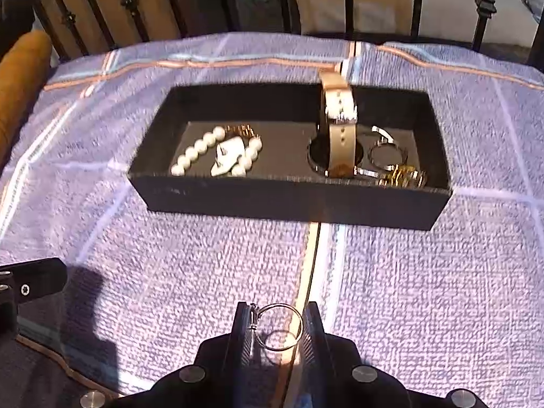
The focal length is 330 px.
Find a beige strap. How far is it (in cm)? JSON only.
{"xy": [337, 122], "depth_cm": 18.6}
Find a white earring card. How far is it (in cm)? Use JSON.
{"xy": [225, 162], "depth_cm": 23.8}
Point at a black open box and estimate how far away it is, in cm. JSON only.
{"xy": [292, 202], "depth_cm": 19.5}
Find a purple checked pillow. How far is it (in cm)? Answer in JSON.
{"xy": [489, 282], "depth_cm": 16.9}
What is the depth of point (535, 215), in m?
0.184
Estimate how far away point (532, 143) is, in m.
0.214
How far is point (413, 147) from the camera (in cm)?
23.3
